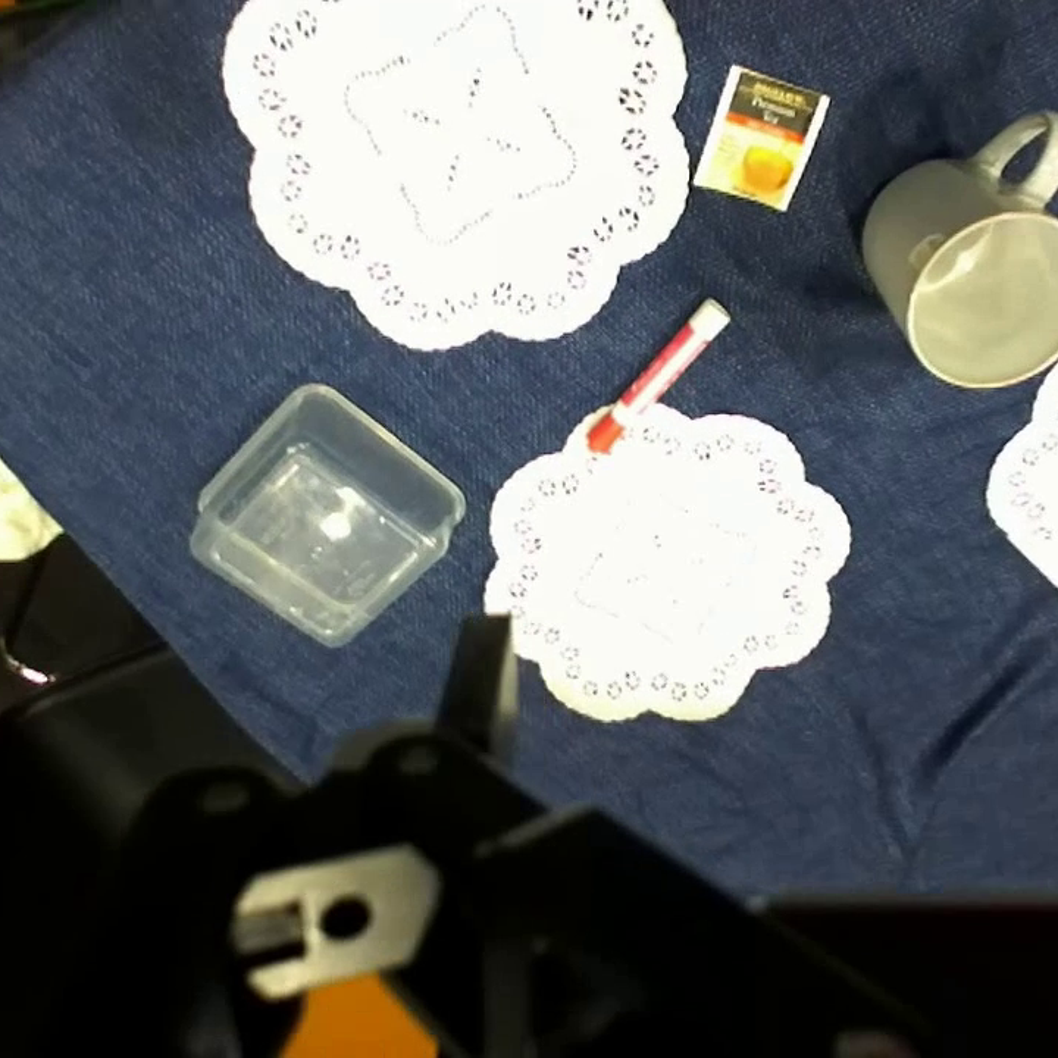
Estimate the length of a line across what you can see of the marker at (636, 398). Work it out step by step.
Physical span ≈ 12.0 cm
Opposite edges: (588, 451), (722, 307)
Span in pixels = √((722 - 588)² + (451 - 307)²) = 197 px
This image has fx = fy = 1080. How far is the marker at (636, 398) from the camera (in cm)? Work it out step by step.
Distance from the camera = focal length · physical span / span in pixels = 1080 · 12.0 / 197 = 65.8 cm
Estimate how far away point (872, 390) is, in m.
0.680
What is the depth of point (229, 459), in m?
0.676
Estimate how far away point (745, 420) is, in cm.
68.2
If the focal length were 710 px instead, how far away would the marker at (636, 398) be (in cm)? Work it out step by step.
Distance from the camera = focal length · physical span / span in pixels = 710 · 12.0 / 197 = 43.2 cm
